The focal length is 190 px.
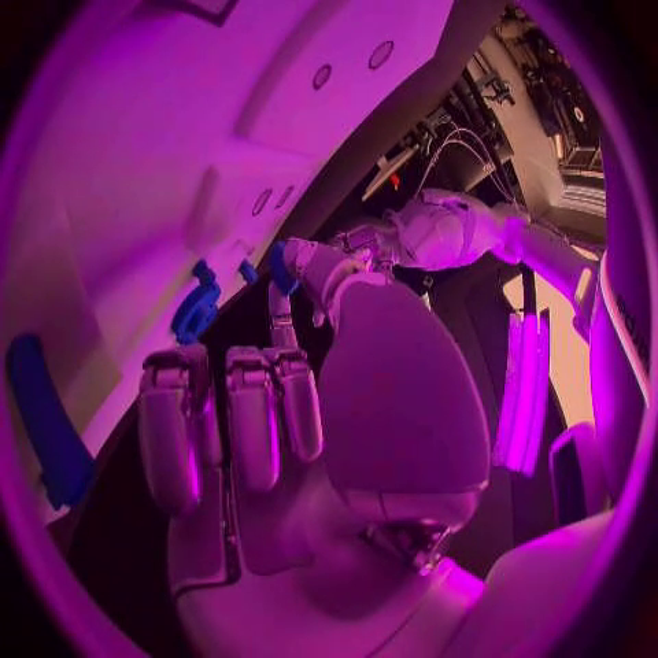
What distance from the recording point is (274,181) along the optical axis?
122 millimetres

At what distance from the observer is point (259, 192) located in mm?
117

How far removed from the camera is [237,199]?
0.328 feet

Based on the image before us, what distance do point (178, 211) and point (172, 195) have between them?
0.012m

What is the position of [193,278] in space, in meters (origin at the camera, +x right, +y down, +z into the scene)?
(-0.112, -0.035, 0.133)

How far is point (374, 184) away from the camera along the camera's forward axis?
4.315ft

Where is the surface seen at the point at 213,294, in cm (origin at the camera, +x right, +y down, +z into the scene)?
(-10.9, -2.8, 16.1)

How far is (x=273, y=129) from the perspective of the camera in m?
0.072

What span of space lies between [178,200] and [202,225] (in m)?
0.023

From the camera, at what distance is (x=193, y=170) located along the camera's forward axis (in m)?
0.060

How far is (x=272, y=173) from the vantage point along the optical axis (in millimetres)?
111

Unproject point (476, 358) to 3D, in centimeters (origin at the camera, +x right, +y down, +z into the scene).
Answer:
(156.3, 23.4, 151.3)

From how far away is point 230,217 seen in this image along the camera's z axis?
0.108 meters

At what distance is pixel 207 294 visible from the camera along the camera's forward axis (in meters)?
0.154
